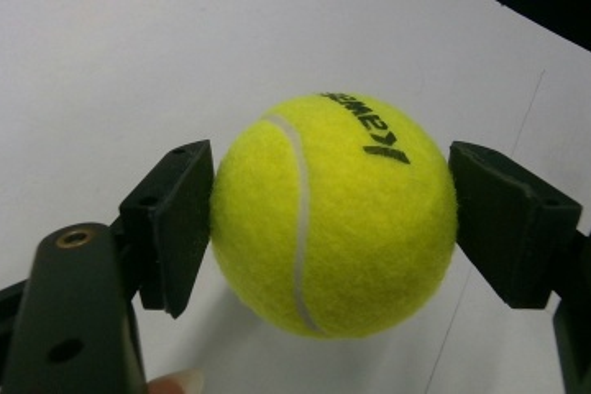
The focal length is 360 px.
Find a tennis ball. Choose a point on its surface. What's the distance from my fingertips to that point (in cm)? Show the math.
Where the fingertips would meet: pixel (322, 181), depth ≈ 10.8 cm
Tennis ball: pixel (334, 202), depth ≈ 6.4 cm
Forward = object depth − fingertip depth = 6.4 − 10.8 = -4.4 cm
Right of the fingertips ≈ 0.0 cm
Down from the fingertips ≈ 0.6 cm
Straight-line distance = √(forward² + right² + down²) = √((-4.4)² + 0.0² + 0.6²) = 4.4 cm
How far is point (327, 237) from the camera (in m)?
0.065
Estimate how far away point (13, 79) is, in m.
0.173
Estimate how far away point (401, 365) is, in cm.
14.6
